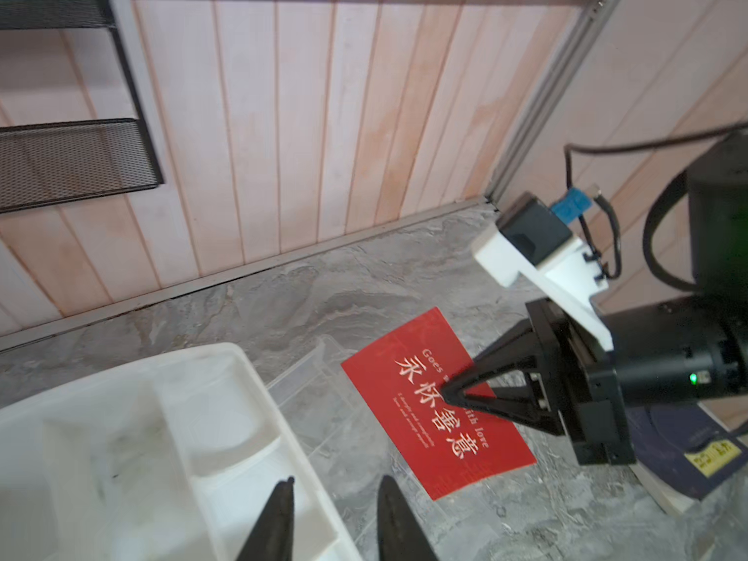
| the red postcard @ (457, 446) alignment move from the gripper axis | Right by 3.6 inches and down by 4.5 inches. |
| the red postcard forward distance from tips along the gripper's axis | 4.5 inches. |
